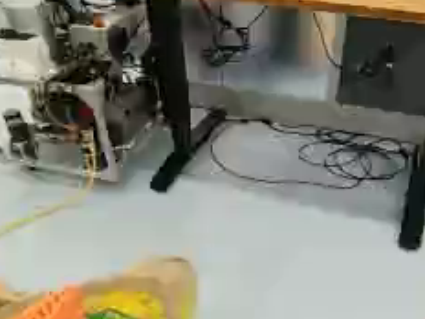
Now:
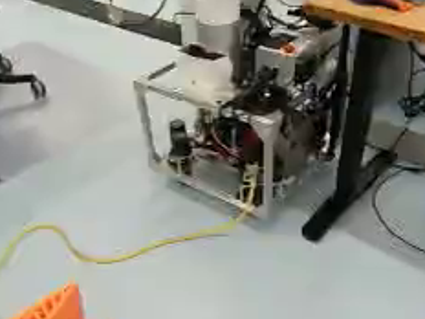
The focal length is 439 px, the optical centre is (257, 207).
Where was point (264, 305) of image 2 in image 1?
[125, 250]
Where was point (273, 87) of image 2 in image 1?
[93, 60]
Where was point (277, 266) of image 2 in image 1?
[132, 218]
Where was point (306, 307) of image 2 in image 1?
[162, 243]
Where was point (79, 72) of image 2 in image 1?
out of view
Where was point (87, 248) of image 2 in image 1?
out of view
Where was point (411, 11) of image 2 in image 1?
out of view
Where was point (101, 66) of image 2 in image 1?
out of view
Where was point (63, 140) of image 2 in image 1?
out of view
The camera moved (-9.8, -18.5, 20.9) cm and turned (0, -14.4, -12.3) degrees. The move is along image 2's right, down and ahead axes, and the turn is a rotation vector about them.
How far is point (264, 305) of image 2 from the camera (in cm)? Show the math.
Match in image 1: (125, 250)
Lens distortion: small
With the camera's turn undone = (125, 250) rotated by (0, 14.4, 12.3) degrees = (233, 232)
Shift in y = 232 - 305 = -73 px
Pixels from centre = 232 - 207 = 25 px
Depth = (focal length * move down - pixels from centre * move ahead) / shift = (439 * (-18.5) - 25 * 20.9) / (-73) = (-8121.5 - 522.5) / (-73) = -8644 / (-73) = 118.4 cm
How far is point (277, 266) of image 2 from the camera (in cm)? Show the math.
Match in image 1: (132, 218)
Lens distortion: small
With the camera's turn undone = (132, 218) rotated by (0, 14.4, 12.3) degrees = (245, 203)
Shift in y = 203 - 266 = -63 px
Pixels from centre = 203 - 207 = -4 px
Depth = (focal length * move down - pixels from centre * move ahead) / shift = (439 * (-18.5) - (-4) * 20.9) / (-63) = (-8121.5 - (-83.6)) / (-63) = -8037.9 / (-63) = 127.6 cm
